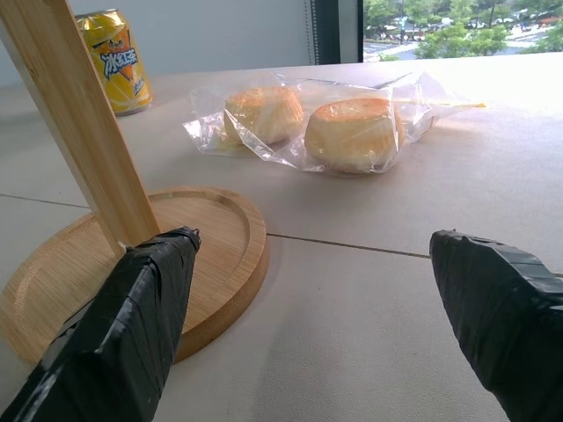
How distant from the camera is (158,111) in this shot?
441 millimetres

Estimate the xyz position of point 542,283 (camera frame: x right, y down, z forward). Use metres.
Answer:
(0.049, 0.013, 0.063)

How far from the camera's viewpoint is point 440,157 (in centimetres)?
24.0

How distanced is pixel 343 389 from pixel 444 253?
5.9 cm

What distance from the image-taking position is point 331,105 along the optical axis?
254 millimetres

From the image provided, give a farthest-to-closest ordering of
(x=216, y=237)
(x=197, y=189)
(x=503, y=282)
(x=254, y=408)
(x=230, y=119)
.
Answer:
(x=230, y=119)
(x=197, y=189)
(x=216, y=237)
(x=254, y=408)
(x=503, y=282)

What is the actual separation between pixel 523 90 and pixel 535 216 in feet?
0.72

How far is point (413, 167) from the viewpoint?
233 millimetres

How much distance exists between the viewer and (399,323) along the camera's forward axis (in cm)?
13.5

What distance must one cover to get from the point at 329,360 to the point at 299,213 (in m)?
0.10

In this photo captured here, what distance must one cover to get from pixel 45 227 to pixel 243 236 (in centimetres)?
15.3

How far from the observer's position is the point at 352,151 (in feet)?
0.76

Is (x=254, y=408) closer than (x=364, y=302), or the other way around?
(x=254, y=408)

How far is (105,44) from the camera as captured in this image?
38.9cm

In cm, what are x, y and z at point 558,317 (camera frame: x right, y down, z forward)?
(4.7, 1.8, 5.6)

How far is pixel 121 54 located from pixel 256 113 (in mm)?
226

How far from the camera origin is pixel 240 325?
0.478ft

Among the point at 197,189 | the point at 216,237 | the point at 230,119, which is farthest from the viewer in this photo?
the point at 230,119

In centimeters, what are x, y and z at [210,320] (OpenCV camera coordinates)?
(-2.6, 4.4, 13.9)

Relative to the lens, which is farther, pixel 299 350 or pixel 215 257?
pixel 215 257

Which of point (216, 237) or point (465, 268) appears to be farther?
point (216, 237)

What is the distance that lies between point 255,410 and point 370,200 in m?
0.13

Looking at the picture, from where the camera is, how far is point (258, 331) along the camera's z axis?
0.464ft
